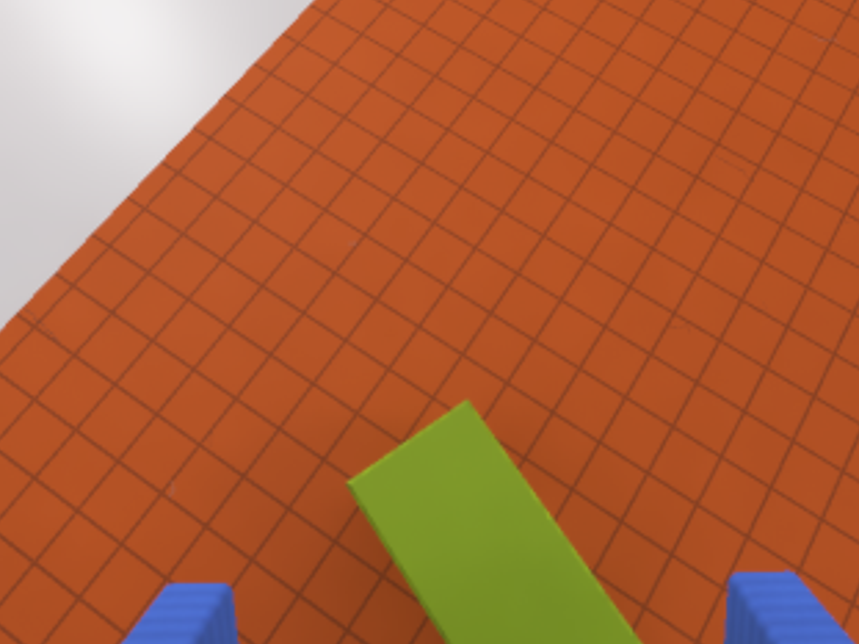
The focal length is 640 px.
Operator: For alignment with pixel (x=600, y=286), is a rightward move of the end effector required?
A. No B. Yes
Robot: B
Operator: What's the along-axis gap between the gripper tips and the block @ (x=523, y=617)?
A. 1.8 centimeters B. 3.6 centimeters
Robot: A
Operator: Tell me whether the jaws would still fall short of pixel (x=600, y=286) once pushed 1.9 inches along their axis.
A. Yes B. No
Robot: A
